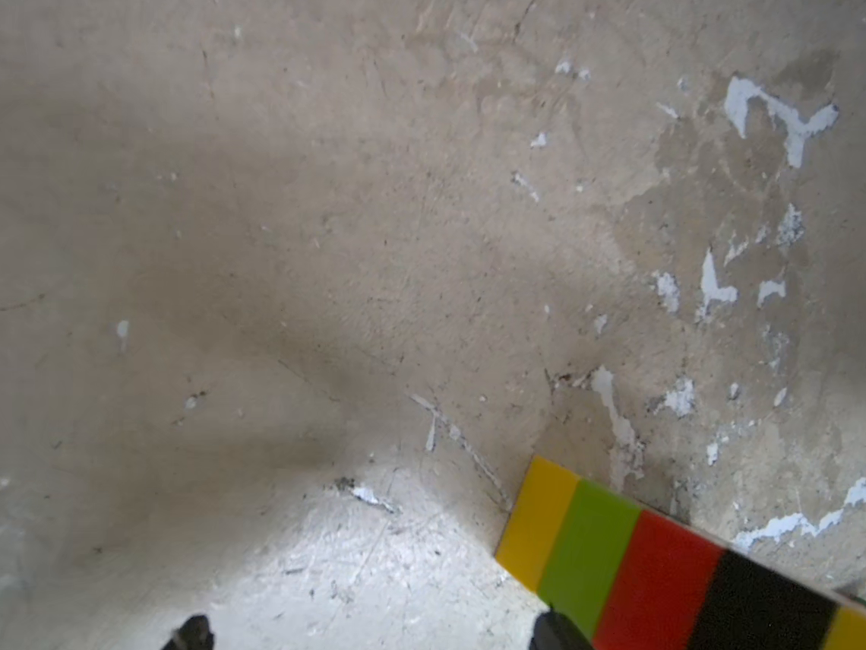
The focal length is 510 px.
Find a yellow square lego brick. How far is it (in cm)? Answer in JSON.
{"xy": [548, 486], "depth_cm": 14.1}
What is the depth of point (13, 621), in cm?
10.6
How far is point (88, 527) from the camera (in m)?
0.109
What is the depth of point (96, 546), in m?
0.110
